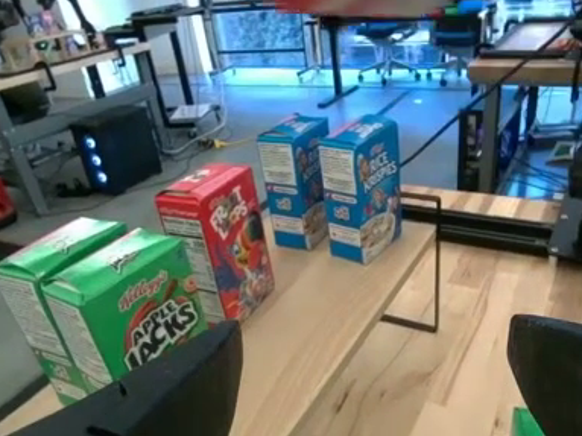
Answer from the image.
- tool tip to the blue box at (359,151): 333 mm
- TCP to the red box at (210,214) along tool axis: 254 mm
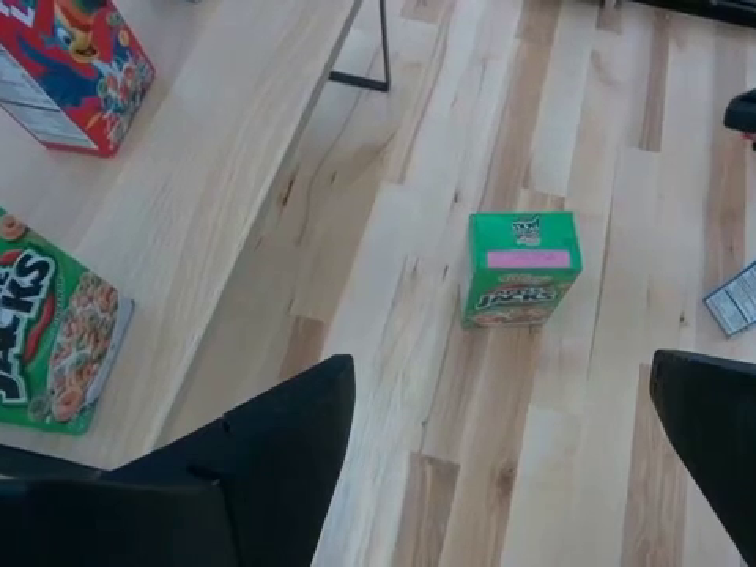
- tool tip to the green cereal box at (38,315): 207 mm
